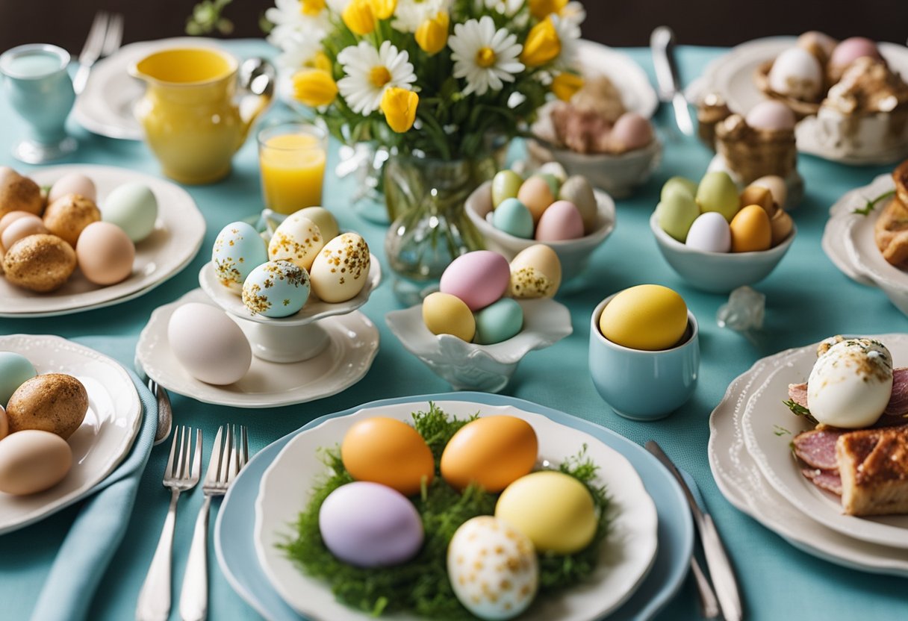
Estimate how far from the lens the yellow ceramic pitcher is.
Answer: Approx. 1307 millimeters.
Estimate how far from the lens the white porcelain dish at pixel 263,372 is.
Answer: Approx. 1069 millimeters.
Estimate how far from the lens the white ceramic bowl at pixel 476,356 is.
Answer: Approx. 1030 millimeters.
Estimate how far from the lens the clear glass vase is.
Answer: Approx. 1190 millimeters.
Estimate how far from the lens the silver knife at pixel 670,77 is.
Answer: Approx. 1509 millimeters.
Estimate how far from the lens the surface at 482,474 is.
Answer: Approx. 923 millimeters.
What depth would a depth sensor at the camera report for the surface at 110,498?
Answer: Approx. 949 millimeters.
